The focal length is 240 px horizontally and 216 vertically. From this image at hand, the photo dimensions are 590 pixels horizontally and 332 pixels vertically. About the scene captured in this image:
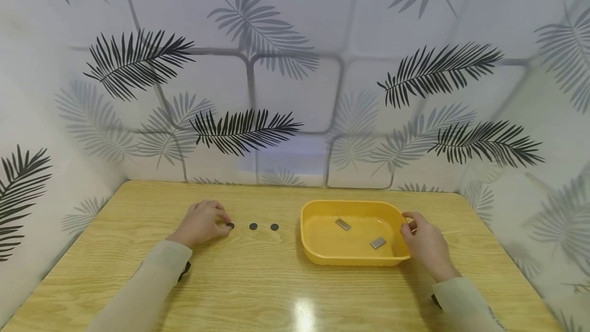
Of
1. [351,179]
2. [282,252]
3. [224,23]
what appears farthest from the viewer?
[351,179]

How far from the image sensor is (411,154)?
0.638 m

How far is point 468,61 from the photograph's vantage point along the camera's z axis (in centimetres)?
46.6

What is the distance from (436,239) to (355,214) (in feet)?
0.640

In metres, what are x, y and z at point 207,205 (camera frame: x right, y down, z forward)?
(-0.199, 0.099, 0.548)

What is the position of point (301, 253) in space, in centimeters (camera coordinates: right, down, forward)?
(1.7, 21.6, 53.7)

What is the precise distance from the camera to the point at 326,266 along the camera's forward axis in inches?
20.36

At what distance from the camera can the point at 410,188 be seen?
703 mm

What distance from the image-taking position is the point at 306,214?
603mm

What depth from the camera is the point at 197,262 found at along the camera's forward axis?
20.06 inches

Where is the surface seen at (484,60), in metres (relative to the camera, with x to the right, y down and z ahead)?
(0.372, -0.228, 0.463)

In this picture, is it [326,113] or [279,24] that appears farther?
[326,113]

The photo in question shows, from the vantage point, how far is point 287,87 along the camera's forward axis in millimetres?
517

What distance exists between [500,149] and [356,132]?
35.4 cm

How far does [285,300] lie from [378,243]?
0.835ft

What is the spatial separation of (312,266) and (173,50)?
1.842ft

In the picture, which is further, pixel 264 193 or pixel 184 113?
pixel 264 193

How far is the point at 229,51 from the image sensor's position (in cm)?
46.9

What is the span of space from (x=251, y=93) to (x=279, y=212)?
0.333m

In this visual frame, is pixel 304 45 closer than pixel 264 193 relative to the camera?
Yes

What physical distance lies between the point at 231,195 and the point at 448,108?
0.588 meters

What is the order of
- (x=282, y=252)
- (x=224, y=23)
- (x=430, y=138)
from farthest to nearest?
(x=430, y=138)
(x=282, y=252)
(x=224, y=23)

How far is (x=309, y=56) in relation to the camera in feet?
1.560
